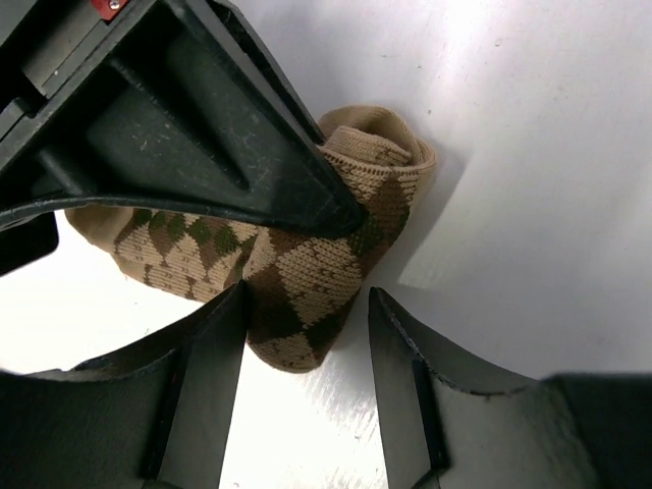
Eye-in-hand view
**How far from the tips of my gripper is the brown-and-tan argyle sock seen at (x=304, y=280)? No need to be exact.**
approximately 2 centimeters

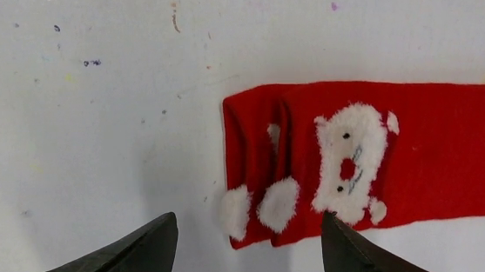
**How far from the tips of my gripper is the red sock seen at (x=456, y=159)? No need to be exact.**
approximately 12 centimeters

